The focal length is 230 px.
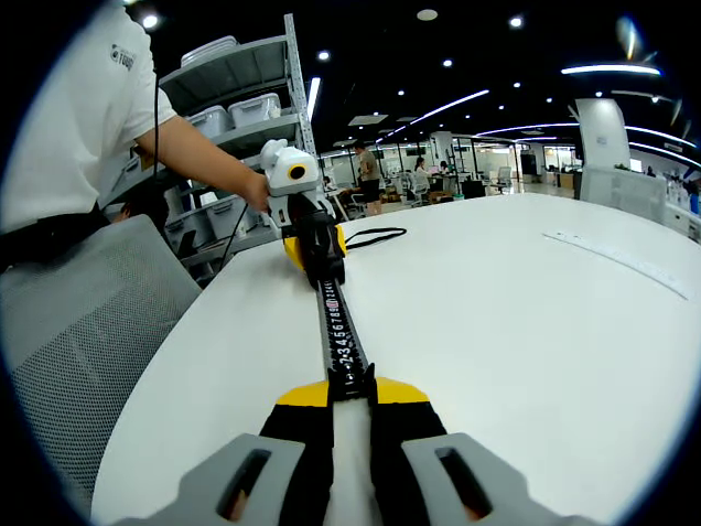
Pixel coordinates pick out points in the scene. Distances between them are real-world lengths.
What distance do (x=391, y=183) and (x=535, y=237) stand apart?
19.097 ft

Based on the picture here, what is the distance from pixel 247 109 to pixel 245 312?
1279 millimetres

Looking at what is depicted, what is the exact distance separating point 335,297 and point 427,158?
627.9 cm

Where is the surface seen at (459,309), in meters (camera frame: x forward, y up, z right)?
(0.176, -0.038, 0.090)

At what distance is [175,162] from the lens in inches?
11.88

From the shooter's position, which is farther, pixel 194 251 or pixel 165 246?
pixel 194 251

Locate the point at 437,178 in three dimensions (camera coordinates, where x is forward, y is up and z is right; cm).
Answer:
(460.9, 186.3, 187.2)

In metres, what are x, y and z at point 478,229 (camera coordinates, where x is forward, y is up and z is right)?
(0.375, 0.062, 0.232)

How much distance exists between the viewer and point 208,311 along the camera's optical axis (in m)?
0.266

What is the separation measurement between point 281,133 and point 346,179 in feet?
15.693

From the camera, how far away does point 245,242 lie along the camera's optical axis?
41.30 inches

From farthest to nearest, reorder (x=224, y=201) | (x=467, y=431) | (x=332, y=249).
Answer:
(x=224, y=201) > (x=332, y=249) > (x=467, y=431)

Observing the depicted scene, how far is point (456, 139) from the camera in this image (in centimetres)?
518.1

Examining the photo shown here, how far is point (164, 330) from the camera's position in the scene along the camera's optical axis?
24.1cm

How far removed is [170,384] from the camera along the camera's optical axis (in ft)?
0.446

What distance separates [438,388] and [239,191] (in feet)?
1.330

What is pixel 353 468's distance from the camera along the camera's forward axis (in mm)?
75

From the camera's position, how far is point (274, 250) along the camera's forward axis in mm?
511

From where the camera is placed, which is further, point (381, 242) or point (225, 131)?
point (225, 131)

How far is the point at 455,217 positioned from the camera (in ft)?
1.594

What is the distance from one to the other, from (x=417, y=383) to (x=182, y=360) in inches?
8.26

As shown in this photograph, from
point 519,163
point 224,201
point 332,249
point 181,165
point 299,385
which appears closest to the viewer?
point 299,385

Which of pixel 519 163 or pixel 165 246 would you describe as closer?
pixel 165 246
